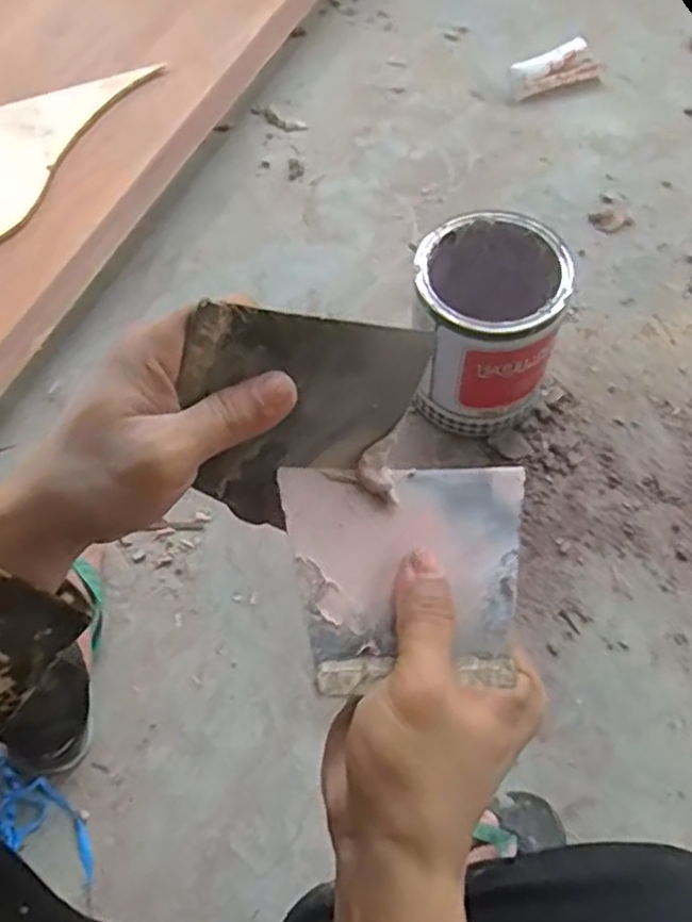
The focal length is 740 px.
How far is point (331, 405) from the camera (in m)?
0.319
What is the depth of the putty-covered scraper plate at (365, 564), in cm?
32.1
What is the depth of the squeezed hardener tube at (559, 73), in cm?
113.3
